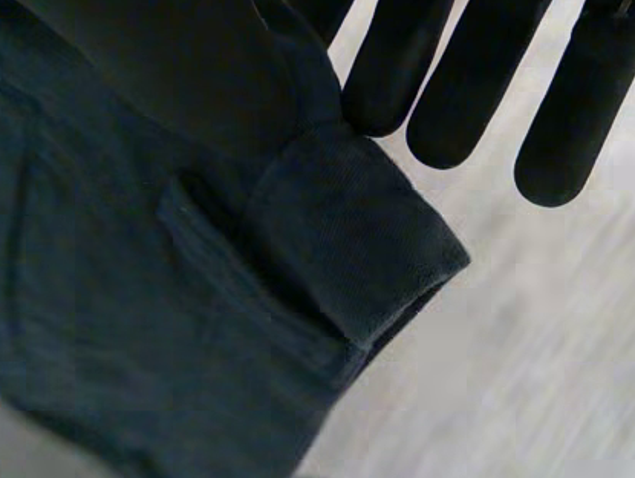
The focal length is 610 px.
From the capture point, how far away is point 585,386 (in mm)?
494

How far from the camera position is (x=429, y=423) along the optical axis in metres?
0.503

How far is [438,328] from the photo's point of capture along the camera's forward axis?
1.701 feet

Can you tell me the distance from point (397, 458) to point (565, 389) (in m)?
0.149

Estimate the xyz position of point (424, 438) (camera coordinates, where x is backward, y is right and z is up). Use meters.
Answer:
(-0.501, 0.088, -0.162)

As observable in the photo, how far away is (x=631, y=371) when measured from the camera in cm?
49.7

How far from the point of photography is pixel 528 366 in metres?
0.502

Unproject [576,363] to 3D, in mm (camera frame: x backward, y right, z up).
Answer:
(-499, 216, -104)

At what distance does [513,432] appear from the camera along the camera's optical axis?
492 millimetres

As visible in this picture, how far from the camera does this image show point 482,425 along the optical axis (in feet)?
1.629

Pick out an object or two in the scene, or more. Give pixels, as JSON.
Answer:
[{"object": "garment", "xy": [187, 284]}]

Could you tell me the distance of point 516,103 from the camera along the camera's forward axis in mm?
556
